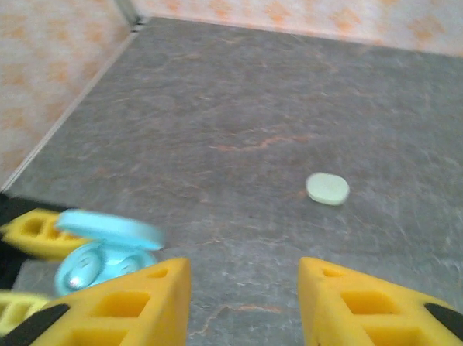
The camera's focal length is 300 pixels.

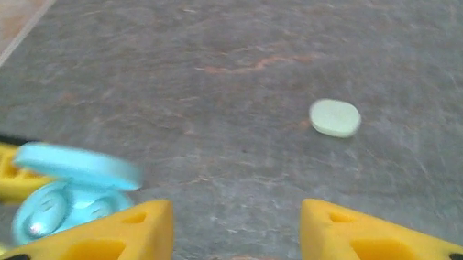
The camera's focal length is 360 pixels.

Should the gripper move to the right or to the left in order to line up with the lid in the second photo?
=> Left.
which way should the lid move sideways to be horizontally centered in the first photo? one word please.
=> Right.
